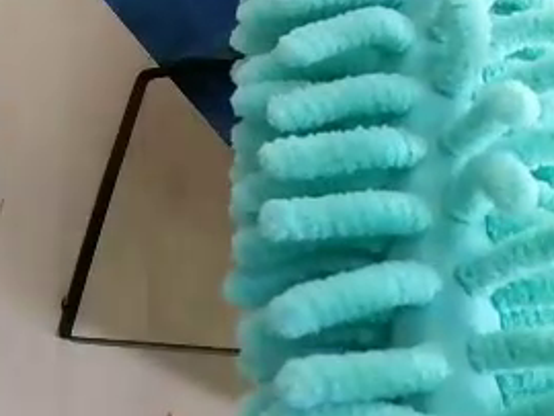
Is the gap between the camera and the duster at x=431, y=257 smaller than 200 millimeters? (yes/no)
Yes

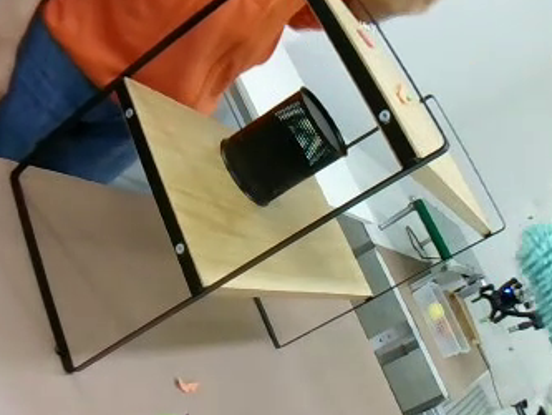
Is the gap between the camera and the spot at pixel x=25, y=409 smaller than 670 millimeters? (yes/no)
Yes

